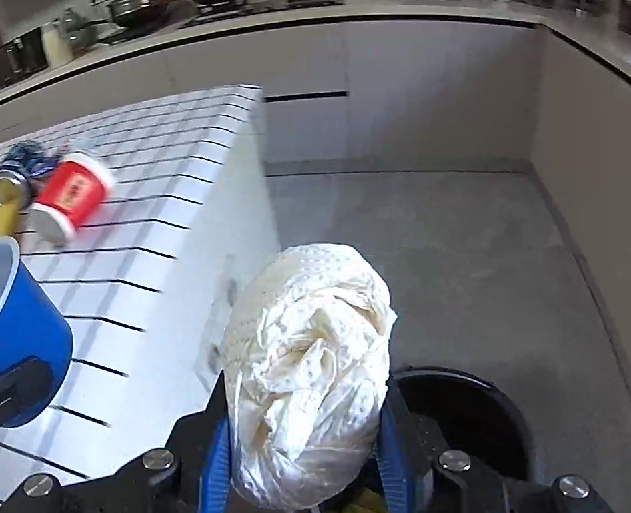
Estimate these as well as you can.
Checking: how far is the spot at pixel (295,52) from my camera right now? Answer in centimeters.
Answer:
Around 152.9 centimeters.
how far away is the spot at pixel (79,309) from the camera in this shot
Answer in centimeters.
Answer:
It's 28.2 centimeters away.
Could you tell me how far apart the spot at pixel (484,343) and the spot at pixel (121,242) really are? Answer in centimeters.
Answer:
Just about 114.0 centimeters.
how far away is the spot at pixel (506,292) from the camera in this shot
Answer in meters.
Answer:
Roughly 1.319 meters from the viewpoint.
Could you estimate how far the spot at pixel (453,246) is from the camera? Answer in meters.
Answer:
Close to 1.508 meters.
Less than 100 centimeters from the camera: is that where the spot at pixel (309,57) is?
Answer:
No
